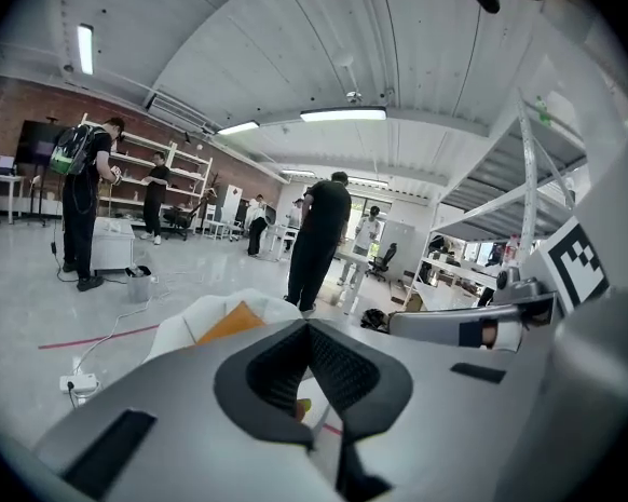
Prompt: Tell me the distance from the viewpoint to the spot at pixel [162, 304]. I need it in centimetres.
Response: 108.3 centimetres from the camera.

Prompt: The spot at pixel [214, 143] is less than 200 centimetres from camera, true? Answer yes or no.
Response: no

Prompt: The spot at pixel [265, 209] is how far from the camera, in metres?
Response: Approximately 2.938 metres.

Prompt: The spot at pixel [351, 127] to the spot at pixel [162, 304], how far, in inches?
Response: approx 140.0 inches

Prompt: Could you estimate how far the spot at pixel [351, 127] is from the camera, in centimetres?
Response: That's 237.4 centimetres.

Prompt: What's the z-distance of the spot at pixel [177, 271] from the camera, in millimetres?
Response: Somewhere near 1684 millimetres.

